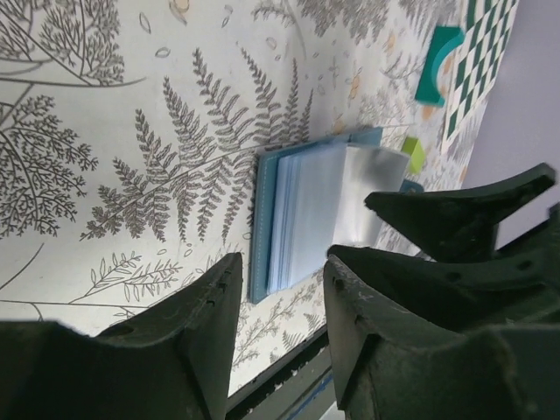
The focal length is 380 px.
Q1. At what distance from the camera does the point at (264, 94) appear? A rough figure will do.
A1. approx. 8 inches

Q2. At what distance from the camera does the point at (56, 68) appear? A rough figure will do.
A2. approx. 5 inches

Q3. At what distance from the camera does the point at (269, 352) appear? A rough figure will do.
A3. approx. 12 inches

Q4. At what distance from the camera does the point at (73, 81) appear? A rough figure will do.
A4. approx. 5 inches

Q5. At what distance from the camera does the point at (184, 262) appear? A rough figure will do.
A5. approx. 8 inches

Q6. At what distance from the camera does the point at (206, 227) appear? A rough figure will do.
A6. approx. 8 inches

